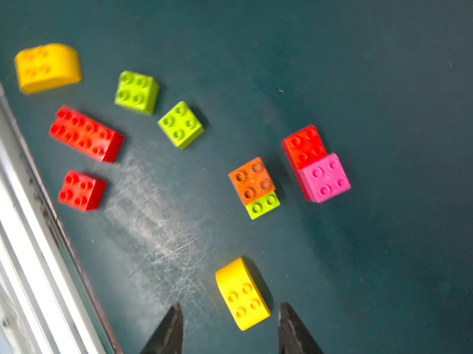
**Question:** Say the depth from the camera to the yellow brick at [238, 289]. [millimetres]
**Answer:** 226 millimetres

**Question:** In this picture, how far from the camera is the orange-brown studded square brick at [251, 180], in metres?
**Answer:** 0.216 metres

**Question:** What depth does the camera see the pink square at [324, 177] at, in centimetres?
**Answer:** 20.2 centimetres

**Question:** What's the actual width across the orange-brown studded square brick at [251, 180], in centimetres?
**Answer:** 3.4 centimetres

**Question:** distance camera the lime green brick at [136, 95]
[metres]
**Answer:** 0.231 metres

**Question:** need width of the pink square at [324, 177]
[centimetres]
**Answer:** 3.6 centimetres

